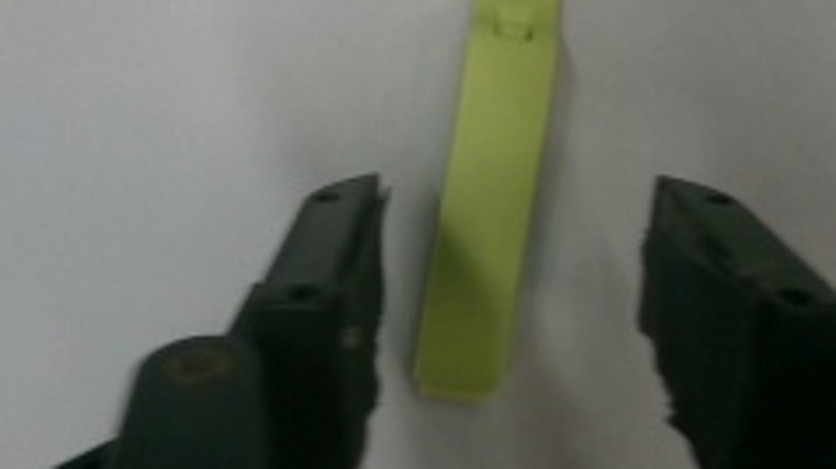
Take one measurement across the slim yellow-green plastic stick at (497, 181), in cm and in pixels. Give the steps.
Actual size ≈ 1.3 cm
Endpoints: (448, 173), (534, 187)
Size in the image = √((534 - 448)² + (187 - 173)²) = 87 px
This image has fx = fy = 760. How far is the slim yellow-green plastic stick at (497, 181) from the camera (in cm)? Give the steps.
Distance from the camera = focal length × actual size / size in the image = 760 × 1.3 / 87 = 11.4 cm
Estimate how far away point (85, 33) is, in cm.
12.0
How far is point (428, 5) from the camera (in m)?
0.120
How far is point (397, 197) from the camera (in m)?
0.121
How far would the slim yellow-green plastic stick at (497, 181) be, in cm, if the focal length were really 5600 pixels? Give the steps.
Distance from the camera = focal length × actual size / size in the image = 5600 × 1.3 / 87 = 83.7 cm
